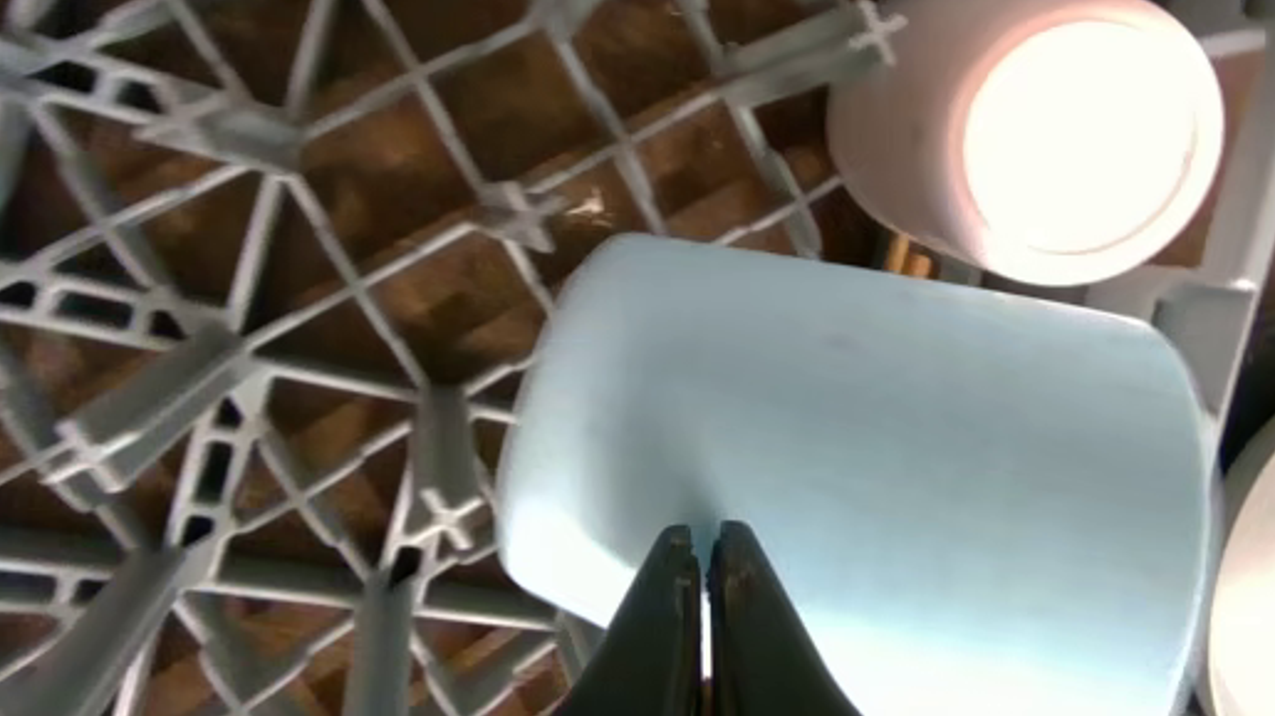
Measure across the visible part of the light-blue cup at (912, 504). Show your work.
Real size: about 9.3 cm
Opposite edges: (508, 436), (1209, 555)
Size in pixels = sqrt((1209 - 508)^2 + (555 - 436)^2) = 711 px
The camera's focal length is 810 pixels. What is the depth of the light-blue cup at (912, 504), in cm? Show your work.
Depth = focal length * real size / size in pixels = 810 * 9.3 / 711 = 10.6 cm
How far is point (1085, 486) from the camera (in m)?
0.099
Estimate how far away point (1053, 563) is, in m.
0.097
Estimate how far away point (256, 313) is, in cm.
20.1
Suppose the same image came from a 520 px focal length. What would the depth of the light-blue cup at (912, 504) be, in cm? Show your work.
Depth = focal length * real size / size in pixels = 520 * 9.3 / 711 = 6.8 cm
